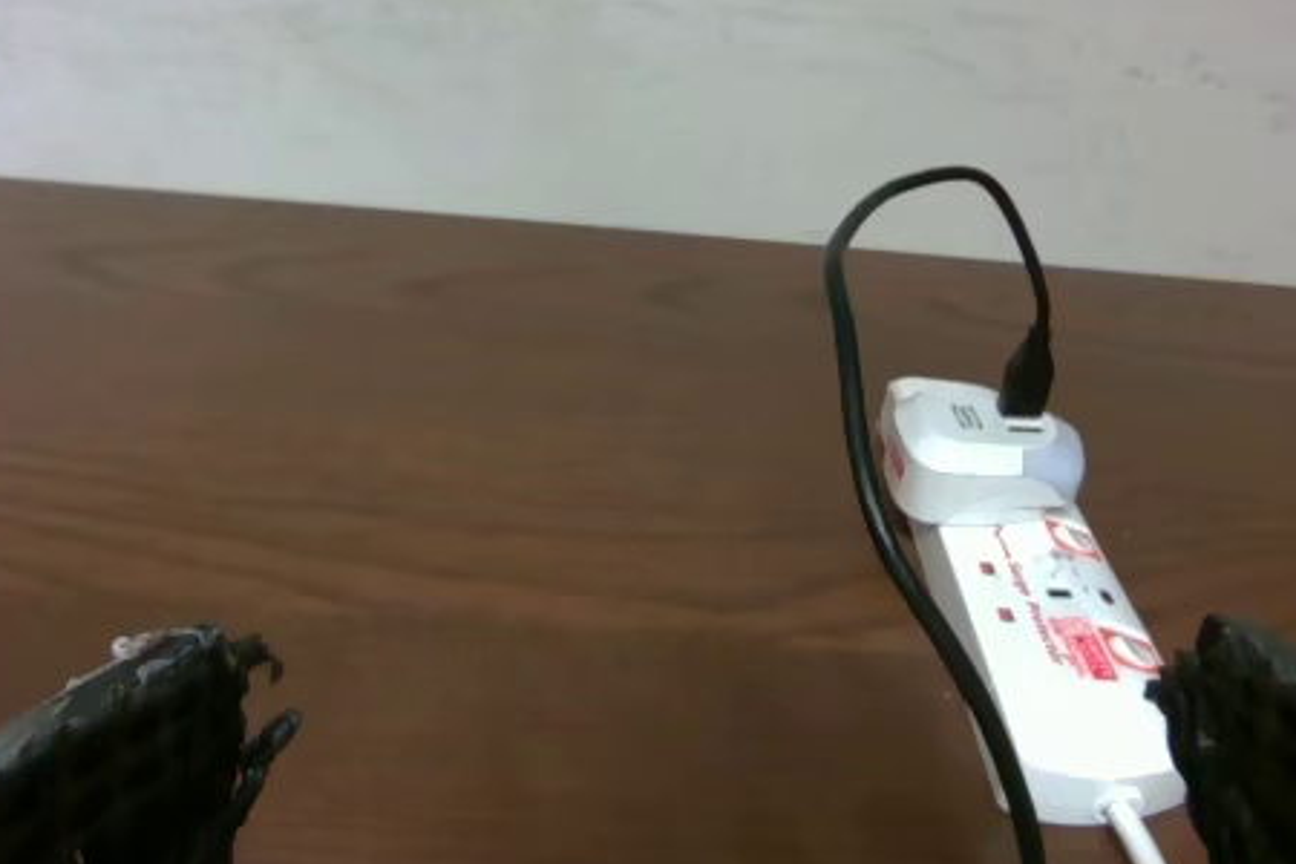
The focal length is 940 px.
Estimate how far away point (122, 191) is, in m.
0.610
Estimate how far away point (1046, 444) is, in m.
0.348
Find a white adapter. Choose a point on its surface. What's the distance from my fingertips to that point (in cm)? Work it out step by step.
Where the fingertips would meet: pixel (689, 716), depth ≈ 9.5 cm
White adapter: pixel (983, 468), depth ≈ 34.0 cm
Forward = object depth - fingertip depth = 34.0 - 9.5 = 24.5 cm
Right of the fingertips ≈ 10.6 cm
Down from the fingertips ≈ 0.0 cm
Distance = √(forward² + right² + down²) = √(24.5² + 10.6² + 0.0²) = 26.7 cm
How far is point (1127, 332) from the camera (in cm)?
57.5
